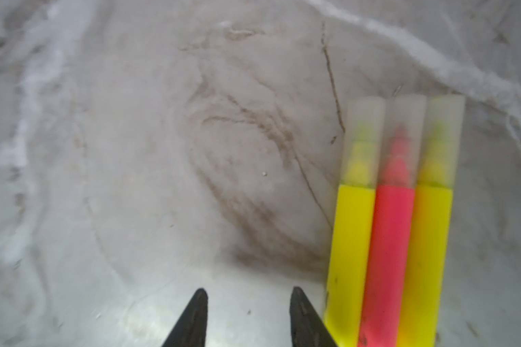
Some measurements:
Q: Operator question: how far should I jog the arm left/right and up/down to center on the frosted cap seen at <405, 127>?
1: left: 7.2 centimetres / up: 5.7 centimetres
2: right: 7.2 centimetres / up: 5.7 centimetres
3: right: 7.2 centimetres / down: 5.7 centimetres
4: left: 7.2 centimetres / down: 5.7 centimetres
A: 2
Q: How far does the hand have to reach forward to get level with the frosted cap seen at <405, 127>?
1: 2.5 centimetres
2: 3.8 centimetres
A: 2
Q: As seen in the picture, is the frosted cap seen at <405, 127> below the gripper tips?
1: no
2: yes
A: 1
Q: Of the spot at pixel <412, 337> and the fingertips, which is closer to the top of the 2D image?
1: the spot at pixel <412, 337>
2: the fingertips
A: 2
